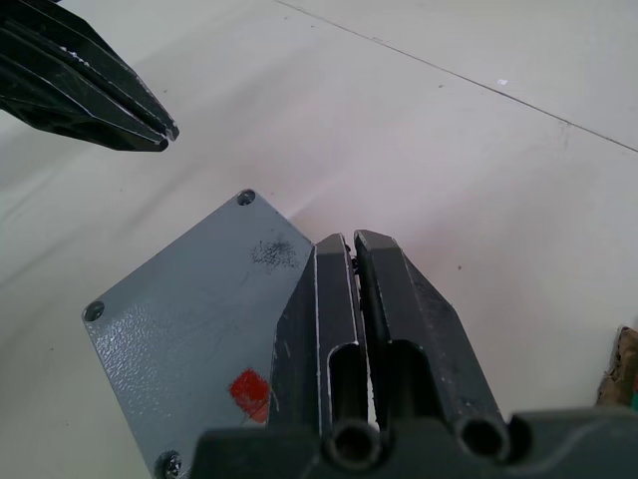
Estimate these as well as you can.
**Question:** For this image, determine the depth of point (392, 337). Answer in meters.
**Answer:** 0.062m.

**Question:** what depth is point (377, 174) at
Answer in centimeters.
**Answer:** 21.7cm.

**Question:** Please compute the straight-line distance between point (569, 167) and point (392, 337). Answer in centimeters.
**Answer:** 18.3cm.

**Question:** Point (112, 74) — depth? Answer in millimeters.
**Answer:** 111mm.

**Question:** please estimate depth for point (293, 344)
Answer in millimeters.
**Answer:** 64mm.

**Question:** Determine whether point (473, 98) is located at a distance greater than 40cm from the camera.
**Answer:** No.

